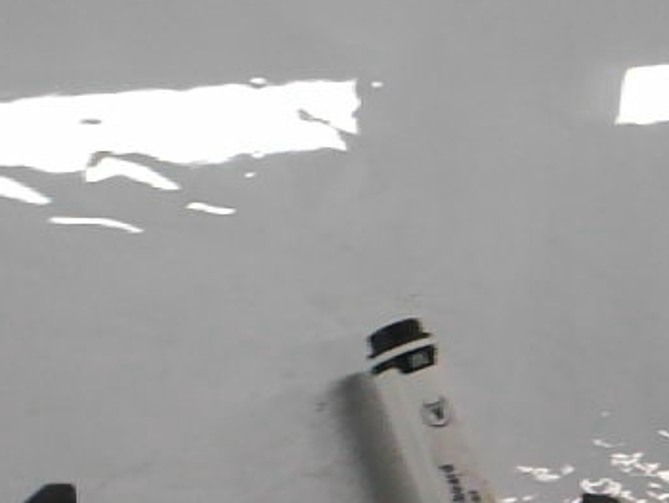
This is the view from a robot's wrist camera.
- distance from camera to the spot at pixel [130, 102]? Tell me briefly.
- Its depth is about 22.1 cm.
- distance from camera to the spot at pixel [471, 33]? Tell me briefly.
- Its depth is about 27.4 cm.
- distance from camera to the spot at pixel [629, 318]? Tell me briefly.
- Its depth is about 26.2 cm.
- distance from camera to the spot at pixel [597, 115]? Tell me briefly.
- Its depth is about 28.5 cm.
